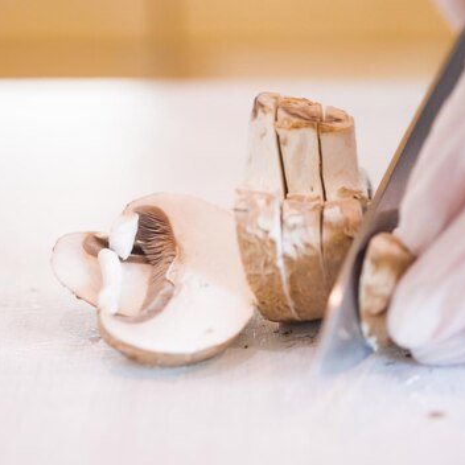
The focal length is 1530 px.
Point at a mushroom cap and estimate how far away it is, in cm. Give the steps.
Position in the image: (178, 280)
Opposite edges: (52, 262), (250, 293)
Span in pixels = √((250 - 52)² + (293 - 262)²) = 200 px
Real span ≈ 4.6 cm
Depth = focal length × real span / span in pixels = 1530 × 4.6 / 200 = 35.2 cm
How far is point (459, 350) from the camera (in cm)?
33.4
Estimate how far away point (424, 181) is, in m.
0.32
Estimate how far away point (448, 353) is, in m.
0.34
